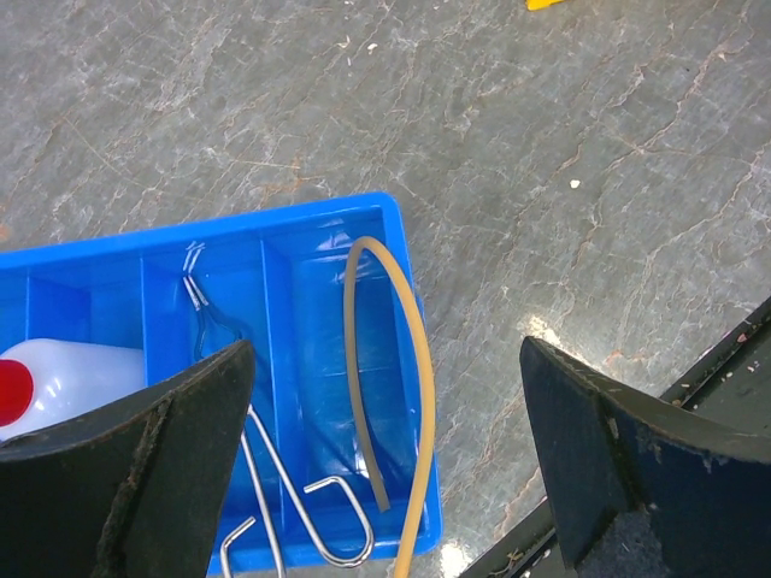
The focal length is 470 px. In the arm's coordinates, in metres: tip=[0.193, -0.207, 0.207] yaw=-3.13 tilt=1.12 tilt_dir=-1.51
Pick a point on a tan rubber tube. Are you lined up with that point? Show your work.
Tan rubber tube: pixel (370, 243)
Where the gripper would land, going straight down: (410, 372)
Offset right in the picture ≈ -0.022 m
Offset up in the picture ≈ 0.075 m
Picture right, in the arm's axes = (cos(yaw), sin(yaw)) = (cos(-3.13), sin(-3.13)) = (-1.000, -0.012)
Picture up, in the arm's axes = (-sin(yaw), cos(yaw)) = (0.012, -1.000)
Move = offset right × picture right + offset up × picture up = -0.022 × (-1.000, -0.012) + 0.075 × (0.012, -1.000) = (0.023, -0.075) m
Target = tip + move = (0.193, -0.207) + (0.023, -0.075) = (0.216, -0.282) m
Length of the move = √(0.023² + (-0.075)²) = 0.078 m
Lined up (within 0.02 m)? 0.078 ≥ 0.02, so no
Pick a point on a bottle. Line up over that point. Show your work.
Bottle: pixel (54, 379)
Where the gripper would land, going straight down: (410, 372)
Offset right in the picture ≈ -0.188 m
Offset up in the picture ≈ -0.004 m
Picture right, in the arm's axes = (cos(yaw), sin(yaw)) = (cos(-3.13), sin(-3.13)) = (-1.000, -0.012)
Picture up, in the arm's axes = (-sin(yaw), cos(yaw)) = (0.012, -1.000)
Move = offset right × picture right + offset up × picture up = -0.188 × (-1.000, -0.012) + (-0.004) × (0.012, -1.000) = (0.188, 0.006) m
Target = tip + move = (0.193, -0.207) + (0.188, 0.006) = (0.381, -0.201) m
Length of the move = √(0.188² + 0.006²) = 0.188 m
Lined up to begin with (within 0.02 m)? 0.188 ≥ 0.02, so no
